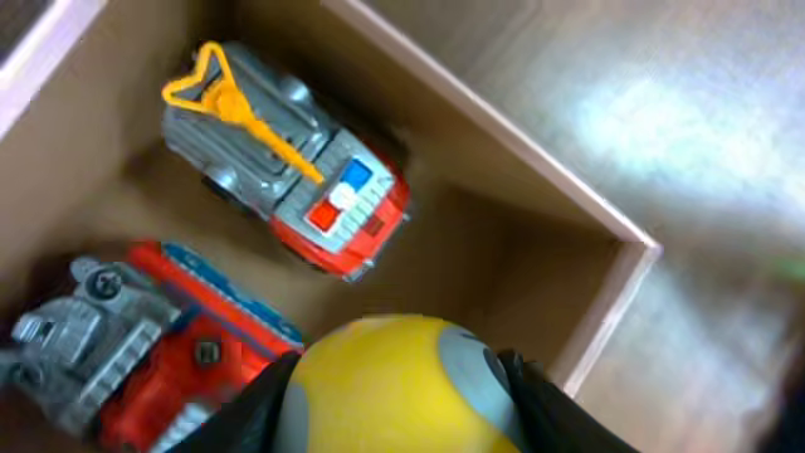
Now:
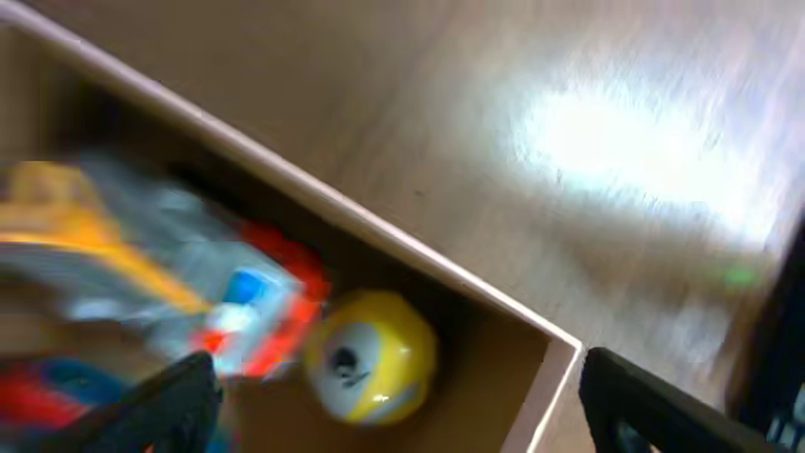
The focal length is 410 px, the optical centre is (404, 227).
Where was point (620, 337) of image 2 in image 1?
[675, 309]
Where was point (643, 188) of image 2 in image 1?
[713, 164]
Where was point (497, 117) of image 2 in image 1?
[575, 78]
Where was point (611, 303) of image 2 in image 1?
[669, 273]
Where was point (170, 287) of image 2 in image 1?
[297, 160]
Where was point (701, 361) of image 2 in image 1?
[757, 348]
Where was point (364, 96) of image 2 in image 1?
[453, 44]
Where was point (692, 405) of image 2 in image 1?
on the gripper
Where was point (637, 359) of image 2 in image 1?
[689, 333]
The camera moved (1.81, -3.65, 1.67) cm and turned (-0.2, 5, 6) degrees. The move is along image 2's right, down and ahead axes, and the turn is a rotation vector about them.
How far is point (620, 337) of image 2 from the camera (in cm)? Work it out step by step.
In image 1: (675, 309)
Lens distortion: small
Without the rotation = (675, 309) rotated by (0.2, -5, -6) degrees = (633, 278)
Parallax in y = 278 - 337 = -59 px
Pixels from centre = 278 - 227 = 51 px
Depth = (focal length × move down - pixels from centre × move ahead) / parallax = (410 × (-3.65) - 51 × 1.67) / (-59) = (-1496.5 - 85.17) / (-59) = -1581.67 / (-59) = 26.8 cm
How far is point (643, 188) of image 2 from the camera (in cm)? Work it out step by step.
In image 1: (713, 164)
Lens distortion: small
Without the rotation = (713, 164) rotated by (0.2, -5, -6) degrees = (653, 138)
Parallax in y = 138 - 188 = -50 px
Pixels from centre = 138 - 227 = -89 px
Depth = (focal length × move down - pixels from centre × move ahead) / parallax = (410 × (-3.65) - (-89) × 1.67) / (-50) = (-1496.5 - (-148.63)) / (-50) = -1347.87 / (-50) = 27.0 cm
